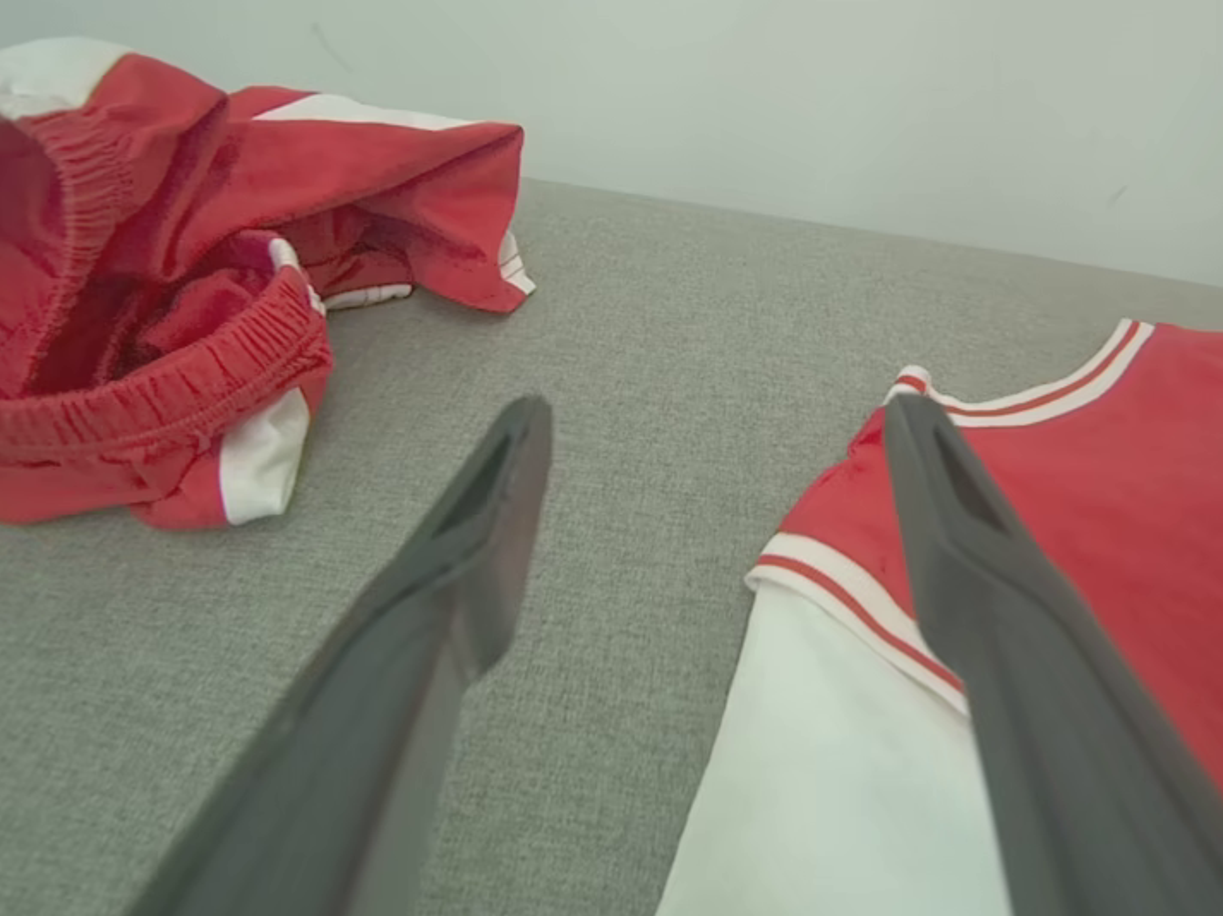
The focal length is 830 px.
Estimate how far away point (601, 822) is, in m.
0.175
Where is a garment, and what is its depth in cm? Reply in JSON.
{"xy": [84, 249], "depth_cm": 20.0}
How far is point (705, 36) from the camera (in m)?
0.554
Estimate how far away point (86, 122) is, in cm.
19.9
